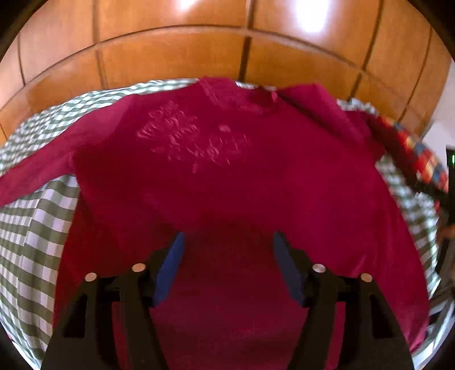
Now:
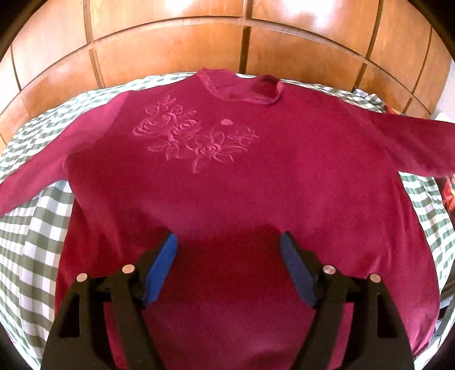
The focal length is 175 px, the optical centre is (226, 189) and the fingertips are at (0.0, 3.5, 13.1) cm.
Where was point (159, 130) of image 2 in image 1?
[162, 133]
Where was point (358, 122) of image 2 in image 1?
[350, 131]
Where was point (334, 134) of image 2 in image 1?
[326, 142]
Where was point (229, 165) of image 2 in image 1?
[226, 168]
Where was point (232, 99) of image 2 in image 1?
[231, 108]
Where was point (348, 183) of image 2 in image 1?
[338, 188]
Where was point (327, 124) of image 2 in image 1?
[320, 133]
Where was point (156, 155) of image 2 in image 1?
[159, 156]
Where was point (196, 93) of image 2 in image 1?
[197, 101]
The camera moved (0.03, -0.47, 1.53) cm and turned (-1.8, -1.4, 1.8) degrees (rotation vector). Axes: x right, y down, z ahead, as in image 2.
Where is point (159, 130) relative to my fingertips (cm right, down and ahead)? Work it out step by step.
In image 1: (162, 133)
Lens distortion: small
With the camera's turn undone = (162, 133) rotated by (1.8, 1.4, -1.8) degrees = (164, 129)
Parallax in x = 164 − 159 = 5 px, too small to triangulate
Depth ≈ 16.5 cm
Right of the camera ≈ -6.9 cm
Down from the camera ≈ -6.1 cm
From the fingertips = (right, down, depth) − fingertips = (-6.9, -6.1, 16.5) − (0.0, 3.5, 13.1) = (-6.9, -9.6, 3.4) cm
Is that point where the fingertips would close? no
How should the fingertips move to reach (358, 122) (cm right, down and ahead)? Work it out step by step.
In image 1: (350, 131)
Lens distortion: too large to triangulate
Depth ≈ 19.6 cm
Right of the camera ≈ 20.2 cm
Down from the camera ≈ -10.3 cm
From the fingertips = (right, down, depth) − fingertips = (20.2, -10.3, 19.6) − (0.0, 3.5, 13.1) = (20.2, -13.8, 6.5) cm
Is that point where the fingertips would close? no
